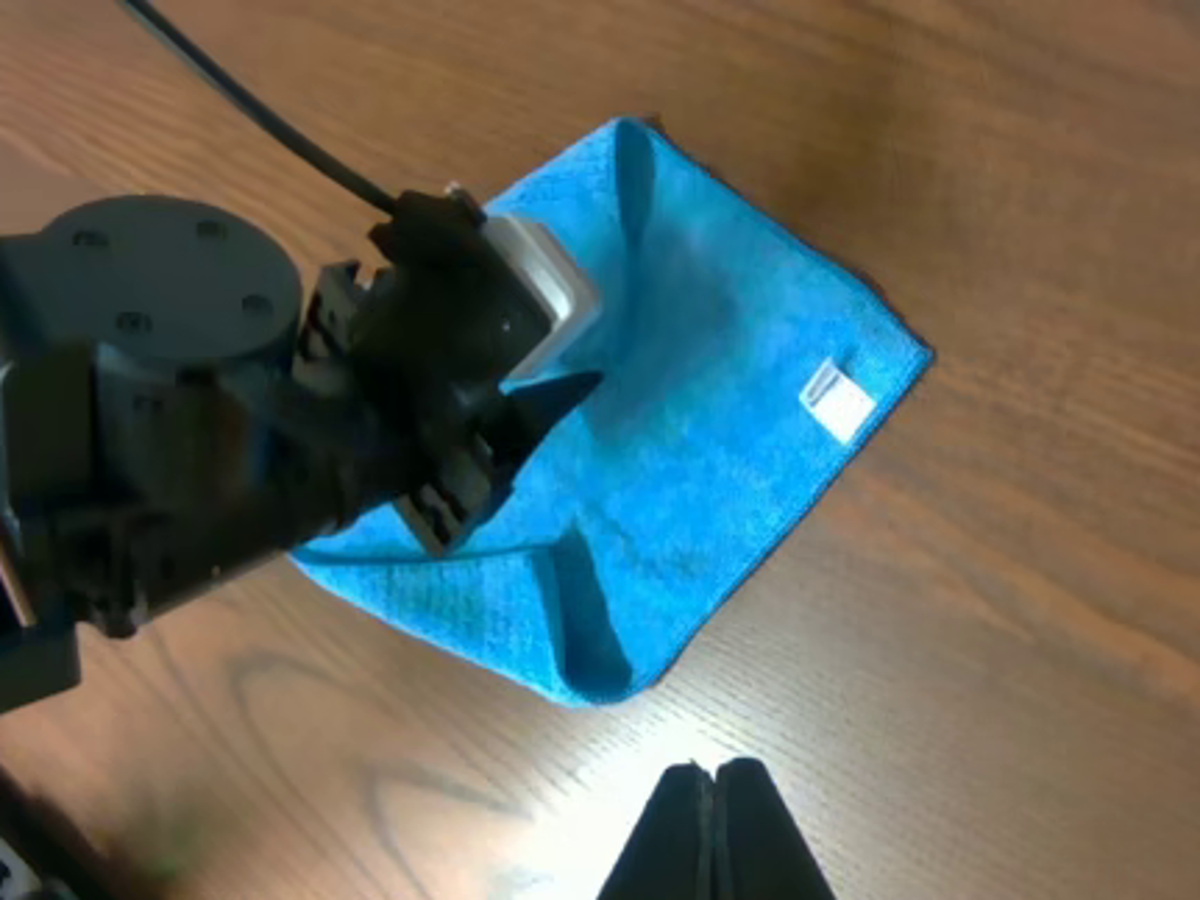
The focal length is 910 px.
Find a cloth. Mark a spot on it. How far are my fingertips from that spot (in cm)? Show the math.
Where the fingertips would meet: at (699, 830), depth ≈ 9.5 cm
Cloth: at (669, 483), depth ≈ 40.6 cm
Ahead = object depth − fingertip depth = 40.6 − 9.5 = 31.1 cm
Right of the fingertips ≈ -1.4 cm
Down from the fingertips ≈ -4.1 cm
Total distance = √(ahead² + right² + down²) = √(31.1² + (-1.4)² + (-4.1)²) = 31.4 cm
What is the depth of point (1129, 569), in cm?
33.1
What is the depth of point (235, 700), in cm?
51.7
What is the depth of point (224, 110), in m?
0.544
